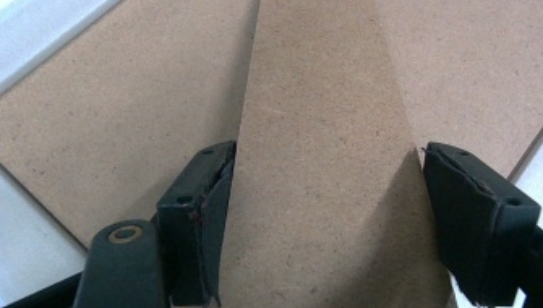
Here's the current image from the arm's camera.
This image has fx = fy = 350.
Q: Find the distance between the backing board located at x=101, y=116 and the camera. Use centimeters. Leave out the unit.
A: 12.8
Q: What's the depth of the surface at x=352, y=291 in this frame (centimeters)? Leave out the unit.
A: 7.5
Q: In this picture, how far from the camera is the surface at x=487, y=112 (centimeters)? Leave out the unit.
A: 12.8
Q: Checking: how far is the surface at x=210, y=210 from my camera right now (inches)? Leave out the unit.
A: 2.9
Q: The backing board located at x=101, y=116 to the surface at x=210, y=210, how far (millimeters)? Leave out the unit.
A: 75
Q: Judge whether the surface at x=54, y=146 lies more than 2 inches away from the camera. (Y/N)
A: Y
